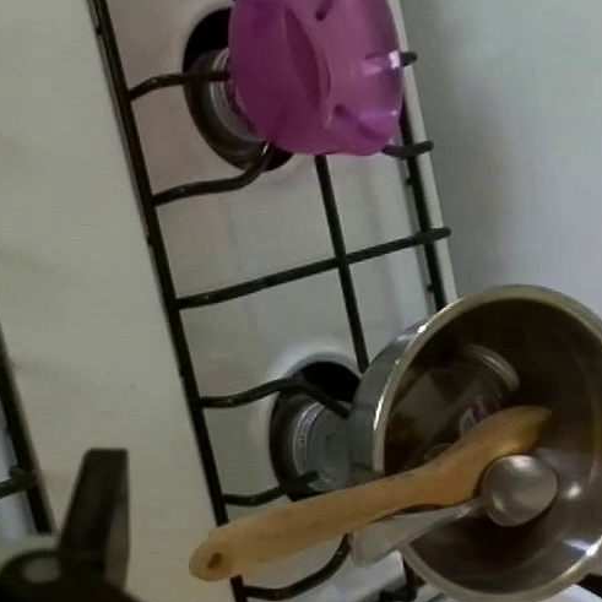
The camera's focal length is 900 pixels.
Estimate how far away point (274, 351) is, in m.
0.563
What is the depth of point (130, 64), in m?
0.501
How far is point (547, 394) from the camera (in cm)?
54.4
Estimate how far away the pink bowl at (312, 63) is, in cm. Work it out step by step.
Actual size ≈ 10.0 cm
Edges: (226, 48), (397, 48)
Size in pixels = 397 - 226 = 171 px
Distance = focal length * actual size / size in pixels = 900 * 10.0 / 171 = 52.6 cm
